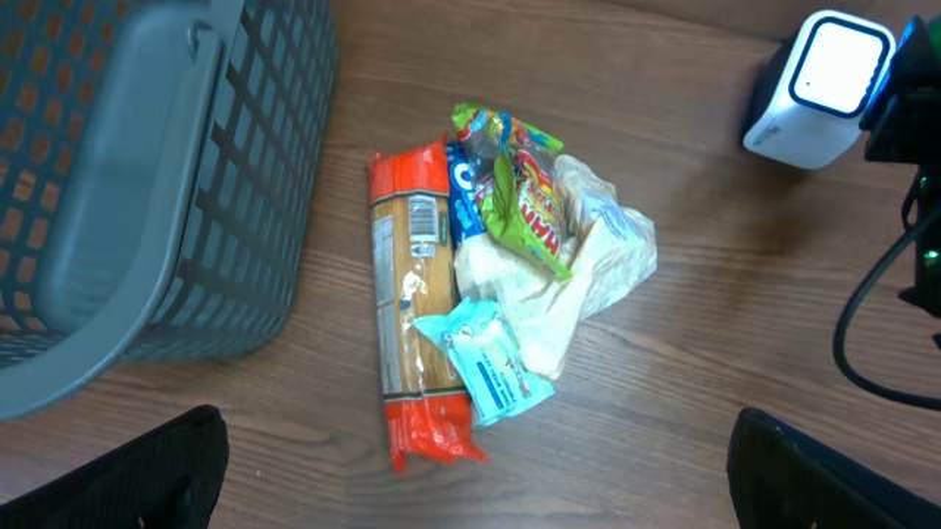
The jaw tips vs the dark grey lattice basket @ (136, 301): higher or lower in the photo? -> lower
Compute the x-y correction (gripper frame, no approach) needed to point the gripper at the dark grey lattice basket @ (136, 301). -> 147 millimeters left, then 33 millimeters down
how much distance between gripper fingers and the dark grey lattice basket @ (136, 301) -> 185 millimeters
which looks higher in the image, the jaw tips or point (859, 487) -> the jaw tips
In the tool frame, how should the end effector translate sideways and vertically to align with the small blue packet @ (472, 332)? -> 1 millimeter right, then 150 millimeters down
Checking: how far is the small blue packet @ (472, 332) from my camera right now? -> 391 millimeters
